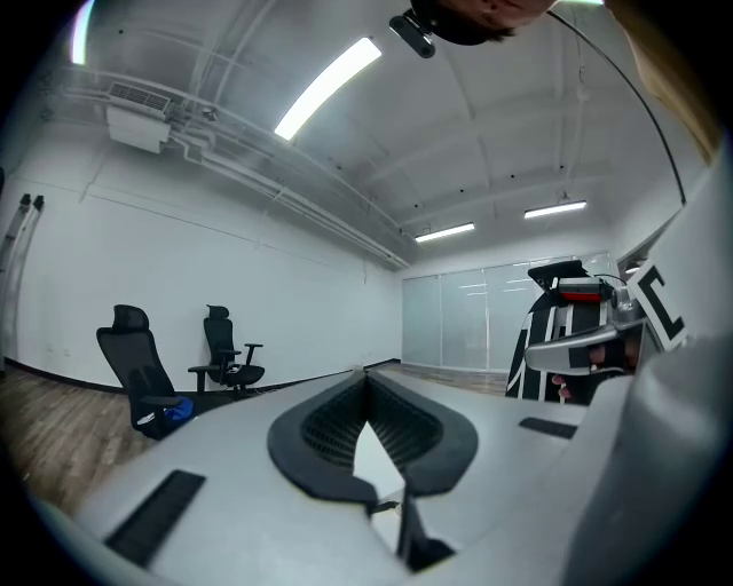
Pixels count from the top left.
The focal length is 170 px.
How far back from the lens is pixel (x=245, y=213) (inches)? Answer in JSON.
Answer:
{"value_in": 79.1}
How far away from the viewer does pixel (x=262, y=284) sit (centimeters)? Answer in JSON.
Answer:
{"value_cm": 219.6}
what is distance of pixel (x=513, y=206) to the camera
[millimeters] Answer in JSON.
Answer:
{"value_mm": 2990}
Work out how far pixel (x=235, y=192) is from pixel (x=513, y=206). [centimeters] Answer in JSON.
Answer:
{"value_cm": 533.8}
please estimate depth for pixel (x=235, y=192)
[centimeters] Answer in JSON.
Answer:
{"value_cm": 187.6}
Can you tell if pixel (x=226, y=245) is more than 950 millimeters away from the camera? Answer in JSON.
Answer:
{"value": true}
